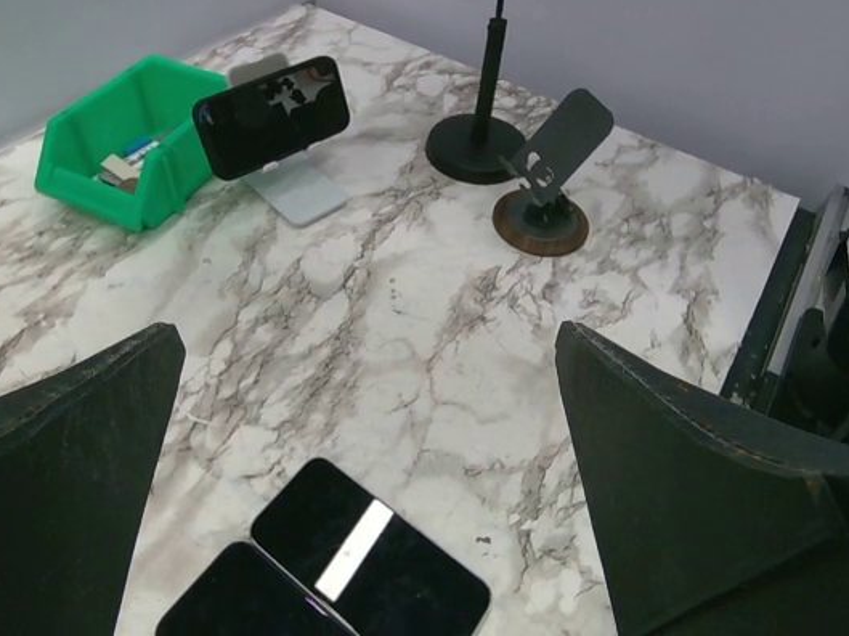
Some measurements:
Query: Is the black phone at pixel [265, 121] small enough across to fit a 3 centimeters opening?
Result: no
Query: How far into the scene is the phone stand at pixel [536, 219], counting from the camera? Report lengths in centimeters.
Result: 60.7 centimeters
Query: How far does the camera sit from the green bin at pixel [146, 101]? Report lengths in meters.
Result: 0.663 meters
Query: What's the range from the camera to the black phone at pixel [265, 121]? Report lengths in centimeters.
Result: 57.2 centimeters
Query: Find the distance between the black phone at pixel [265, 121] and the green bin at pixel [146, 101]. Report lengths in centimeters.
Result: 17.6 centimeters
